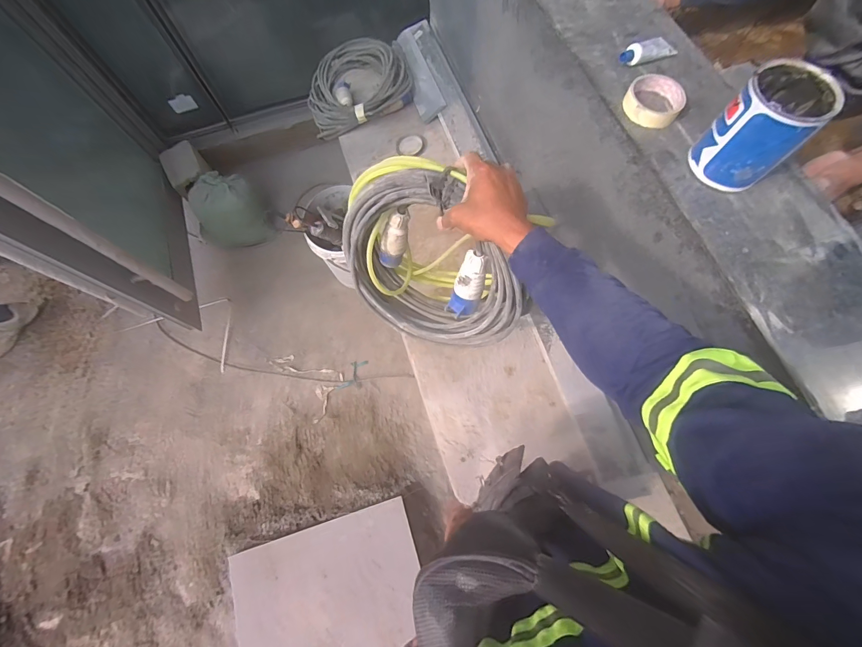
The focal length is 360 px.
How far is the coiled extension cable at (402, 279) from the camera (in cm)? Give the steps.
Endpoints: (436, 162), (436, 343)
Physical size ≈ 32.7 cm
Apparent size = 343 − 162 = 181 px
Depth = focal length × physical size / apparent size = 360 × 32.7 / 181 = 65.0 cm
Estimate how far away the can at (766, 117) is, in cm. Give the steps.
Endpoints: (699, 180), (823, 70)
Physical size ≈ 22.3 cm
Apparent size = √((823 − 699)² + (180 − 70)²) = 166 px
Depth = focal length × physical size / apparent size = 360 × 22.3 / 166 = 48.4 cm
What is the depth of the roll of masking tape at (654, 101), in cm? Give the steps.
Endpoints: (622, 101), (686, 101)
Physical size ≈ 10.1 cm
Apparent size = 686 − 622 = 64 px
Depth = focal length × physical size / apparent size = 360 × 10.1 / 64 = 56.8 cm
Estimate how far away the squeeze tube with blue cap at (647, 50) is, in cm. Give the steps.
Endpoints: (618, 59), (672, 46)
Physical size ≈ 9.3 cm
Apparent size = √((672 − 618)² + (59 − 46)²) = 56 px
Depth = focal length × physical size / apparent size = 360 × 9.3 / 56 = 59.8 cm
